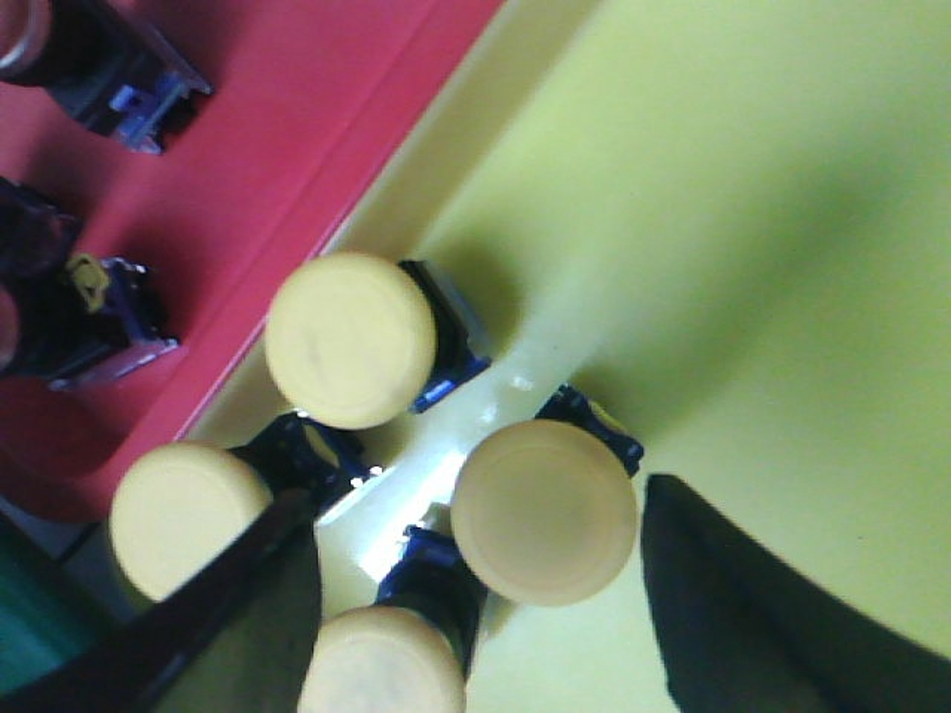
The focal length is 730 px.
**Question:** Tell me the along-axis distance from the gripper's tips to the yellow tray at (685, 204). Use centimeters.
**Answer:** 11.3 centimeters

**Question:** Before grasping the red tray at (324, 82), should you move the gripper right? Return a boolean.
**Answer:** false

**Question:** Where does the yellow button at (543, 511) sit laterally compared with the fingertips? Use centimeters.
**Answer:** right 1.2 centimeters

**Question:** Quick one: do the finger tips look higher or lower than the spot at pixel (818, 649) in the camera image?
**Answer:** higher

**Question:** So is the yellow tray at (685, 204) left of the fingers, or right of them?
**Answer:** right

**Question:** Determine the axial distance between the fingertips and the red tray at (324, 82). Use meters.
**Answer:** 0.148 meters

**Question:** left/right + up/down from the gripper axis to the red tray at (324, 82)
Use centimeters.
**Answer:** left 4.8 centimeters / up 6.6 centimeters

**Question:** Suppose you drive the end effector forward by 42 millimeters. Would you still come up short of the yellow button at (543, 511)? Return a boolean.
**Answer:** false

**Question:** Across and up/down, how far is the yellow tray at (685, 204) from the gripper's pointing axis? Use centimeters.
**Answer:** right 6.1 centimeters / up 3.4 centimeters

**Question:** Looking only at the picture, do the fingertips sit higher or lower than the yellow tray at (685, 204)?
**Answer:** lower

